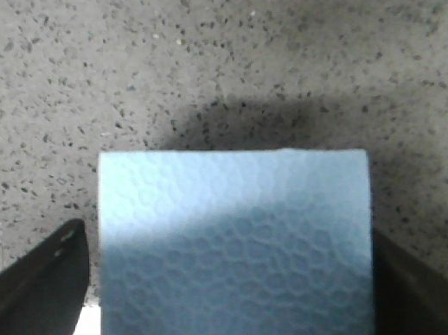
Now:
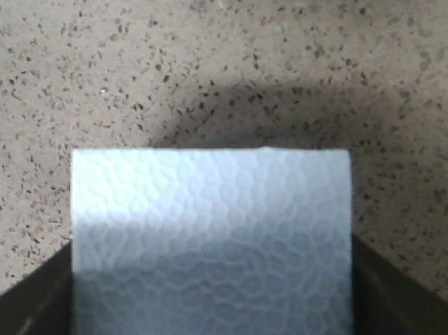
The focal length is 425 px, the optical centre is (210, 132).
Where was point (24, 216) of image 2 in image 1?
out of view
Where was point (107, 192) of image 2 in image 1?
moved
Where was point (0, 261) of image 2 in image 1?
out of view
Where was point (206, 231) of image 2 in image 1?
moved
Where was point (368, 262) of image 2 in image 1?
on the gripper
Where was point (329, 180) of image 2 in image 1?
moved
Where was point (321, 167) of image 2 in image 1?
moved
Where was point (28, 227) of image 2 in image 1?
out of view
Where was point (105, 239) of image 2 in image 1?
moved
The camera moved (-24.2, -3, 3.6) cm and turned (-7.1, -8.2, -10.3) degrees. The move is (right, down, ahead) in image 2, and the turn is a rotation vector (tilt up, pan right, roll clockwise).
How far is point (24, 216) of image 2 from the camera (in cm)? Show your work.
In image 1: out of view, so can't triangulate
Estimated depth ≈ 16.7 cm
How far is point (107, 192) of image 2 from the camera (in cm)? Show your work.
In image 1: it moved, so can't triangulate
Estimated depth ≈ 8.5 cm
